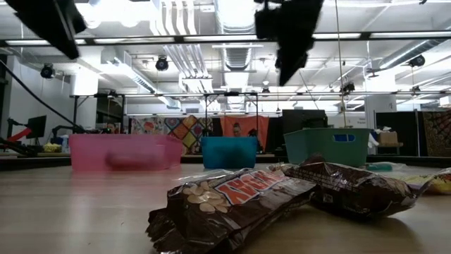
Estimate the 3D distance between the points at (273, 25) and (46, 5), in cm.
34.5
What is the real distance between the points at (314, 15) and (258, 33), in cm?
14.0
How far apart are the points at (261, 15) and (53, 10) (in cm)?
31.3
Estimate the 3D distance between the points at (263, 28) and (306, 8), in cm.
11.3
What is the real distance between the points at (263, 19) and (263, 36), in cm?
4.9
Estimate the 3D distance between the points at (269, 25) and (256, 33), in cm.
3.3
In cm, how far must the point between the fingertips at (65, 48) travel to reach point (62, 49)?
1.2
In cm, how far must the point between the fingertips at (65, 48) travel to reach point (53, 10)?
3.4
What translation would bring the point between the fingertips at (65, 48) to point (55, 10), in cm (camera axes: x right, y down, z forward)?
0.1, -3.1, -1.7
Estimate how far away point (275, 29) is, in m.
0.445
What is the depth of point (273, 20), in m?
0.422
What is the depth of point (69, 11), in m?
0.271
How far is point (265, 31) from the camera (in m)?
0.451
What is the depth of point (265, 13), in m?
0.408
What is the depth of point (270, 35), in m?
0.466
